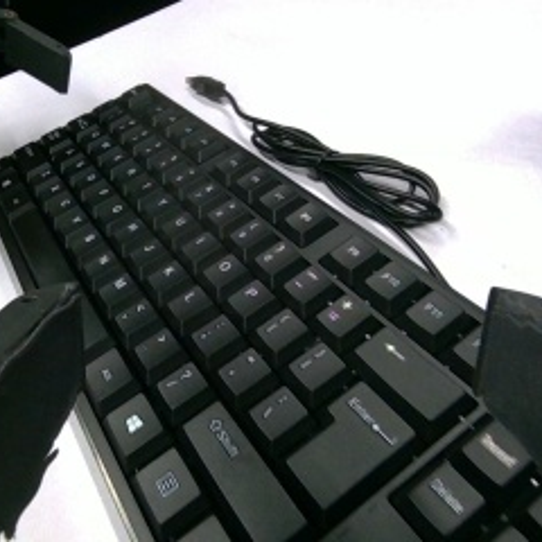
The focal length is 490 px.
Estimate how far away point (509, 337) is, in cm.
8.4
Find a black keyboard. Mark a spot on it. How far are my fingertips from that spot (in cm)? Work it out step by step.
Where the fingertips would meet: at (268, 299), depth ≈ 11.2 cm
Black keyboard: at (287, 423), depth ≈ 14.6 cm
Ahead = object depth − fingertip depth = 14.6 − 11.2 = 3.4 cm
Right of the fingertips ≈ 0.8 cm
Down from the fingertips ≈ 3.9 cm
Straight-line distance = √(ahead² + right² + down²) = √(3.4² + 0.8² + 3.9²) = 5.2 cm
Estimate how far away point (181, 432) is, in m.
0.154
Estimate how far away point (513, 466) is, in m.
0.123
